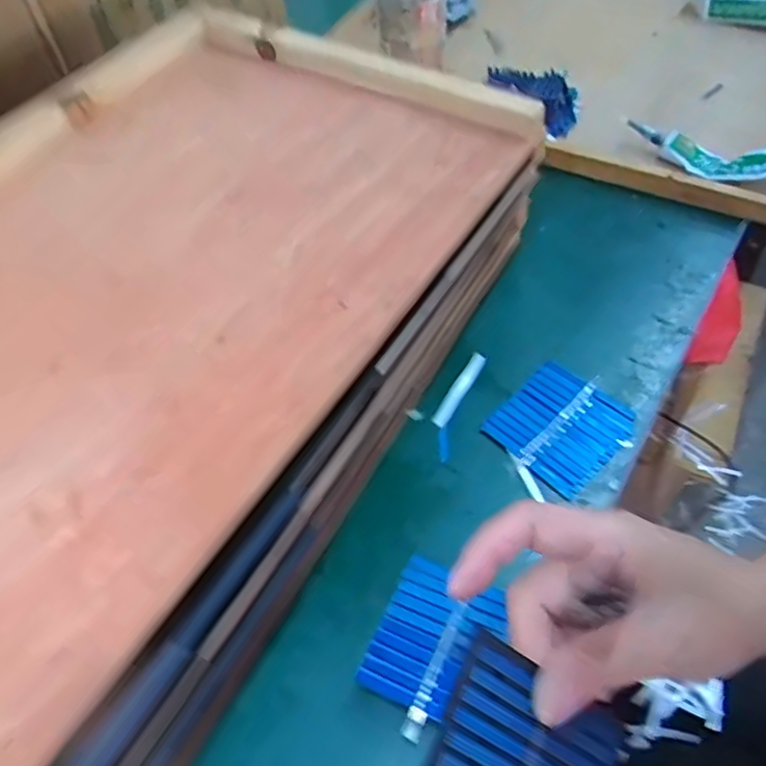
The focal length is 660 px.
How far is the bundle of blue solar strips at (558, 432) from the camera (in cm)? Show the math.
Endpoints: (520, 387), (603, 469)
Real size ~ 7.6 cm
Apparent size = sqrt((603 - 520)**2 + (469 - 387)**2) = 117 px
Distance = focal length * real size / apparent size = 660 * 7.6 / 117 = 42.9 cm
